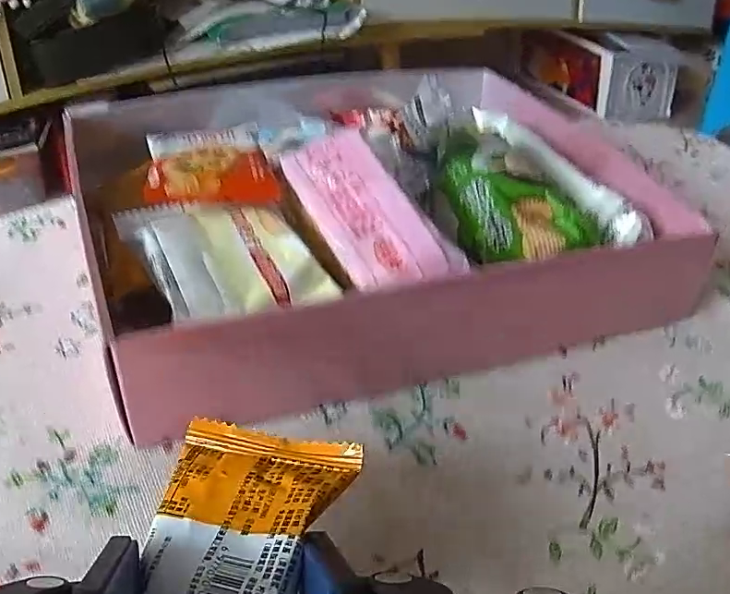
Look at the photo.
Given the spot at pixel (x=579, y=73) and the spot at pixel (x=477, y=327), return the one closer to the camera.
A) the spot at pixel (x=579, y=73)
B) the spot at pixel (x=477, y=327)
Answer:
B
If you measured straight from the spot at pixel (x=477, y=327) to the spot at pixel (x=66, y=102) with a ruler, what would you get?
A) 69.2 inches
B) 35.0 inches
Answer:
B
Estimate depth: the spot at pixel (x=151, y=454).
A) 8.0 inches
B) 4.5 inches
Answer:
A
From this vantage point, how far off is the spot at pixel (x=643, y=502)?
A) 3.7 inches
B) 1.7 inches
C) 17.6 inches
D) 8.1 inches
Answer:
D
Say how far the spot at pixel (x=555, y=44) is from the spot at pixel (x=654, y=339).
A) 235.2 inches
B) 51.5 inches
C) 110.1 inches
D) 502.7 inches
Answer:
B
quick q: the spot at pixel (x=66, y=102) under 18 inches from the cam?
A) Yes
B) No
Answer:
B
How do the spot at pixel (x=654, y=339) and the spot at pixel (x=555, y=44) compare, which is closer to the camera?
A) the spot at pixel (x=555, y=44)
B) the spot at pixel (x=654, y=339)
Answer:
B
